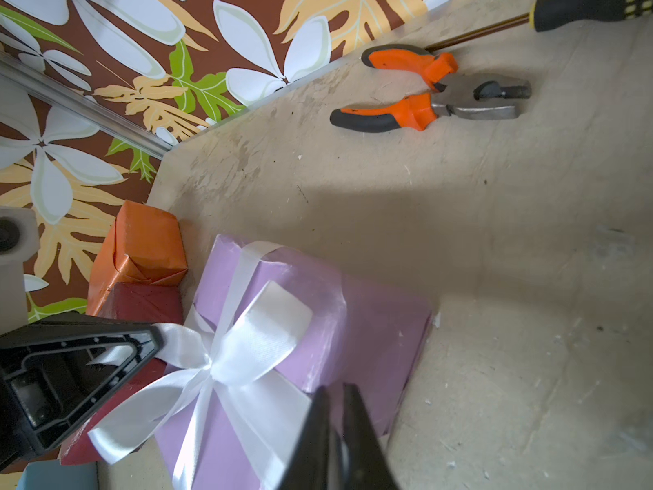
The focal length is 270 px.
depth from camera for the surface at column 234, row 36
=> I'd estimate 35.3 cm.
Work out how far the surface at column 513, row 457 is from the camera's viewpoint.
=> 12.4 cm from the camera.
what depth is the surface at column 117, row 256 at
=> 36.4 cm or so.
